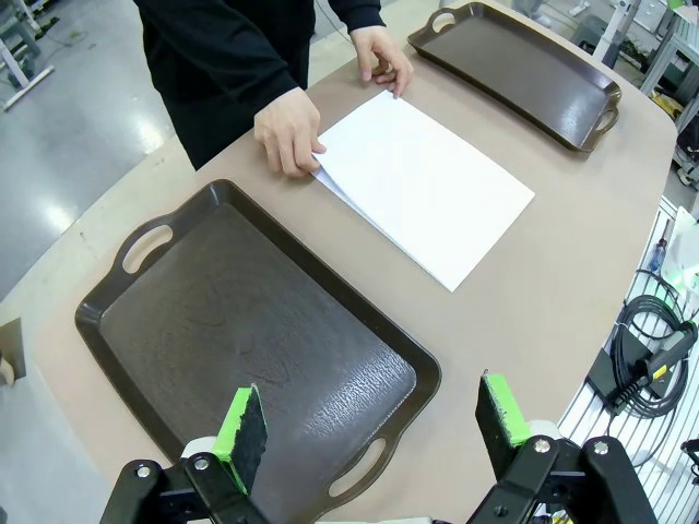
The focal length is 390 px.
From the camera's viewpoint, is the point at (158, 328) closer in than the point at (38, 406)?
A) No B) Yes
B
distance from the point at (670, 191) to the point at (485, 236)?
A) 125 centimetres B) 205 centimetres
B
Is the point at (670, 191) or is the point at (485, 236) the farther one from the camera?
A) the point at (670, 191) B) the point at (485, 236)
A
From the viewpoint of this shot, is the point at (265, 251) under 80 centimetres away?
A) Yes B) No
A
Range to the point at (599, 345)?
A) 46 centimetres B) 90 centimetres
A
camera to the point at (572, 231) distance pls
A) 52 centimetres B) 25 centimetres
A
